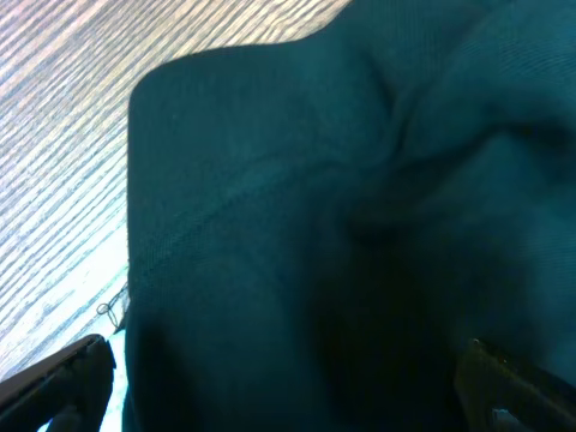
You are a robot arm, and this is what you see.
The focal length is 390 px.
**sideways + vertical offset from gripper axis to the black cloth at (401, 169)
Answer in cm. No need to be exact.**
4 cm right; 3 cm up

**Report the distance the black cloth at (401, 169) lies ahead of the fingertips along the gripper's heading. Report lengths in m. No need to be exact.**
0.05 m

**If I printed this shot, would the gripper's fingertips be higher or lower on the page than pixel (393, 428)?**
higher

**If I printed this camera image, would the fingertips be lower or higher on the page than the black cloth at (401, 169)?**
lower

